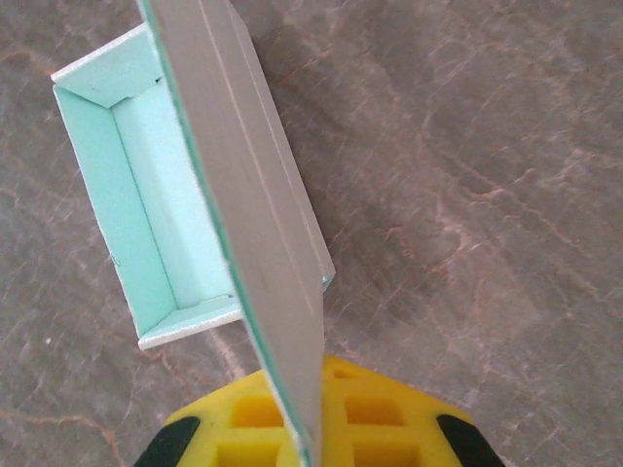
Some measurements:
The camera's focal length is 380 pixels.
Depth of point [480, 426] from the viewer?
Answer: 20.9 cm from the camera.
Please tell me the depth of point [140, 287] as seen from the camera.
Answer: 20.9 cm.
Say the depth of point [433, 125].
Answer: 20.9 cm or so.
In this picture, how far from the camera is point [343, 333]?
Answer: 21.9 cm, roughly.
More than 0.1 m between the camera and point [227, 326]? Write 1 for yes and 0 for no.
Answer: 1
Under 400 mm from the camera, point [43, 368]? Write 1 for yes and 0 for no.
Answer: 1
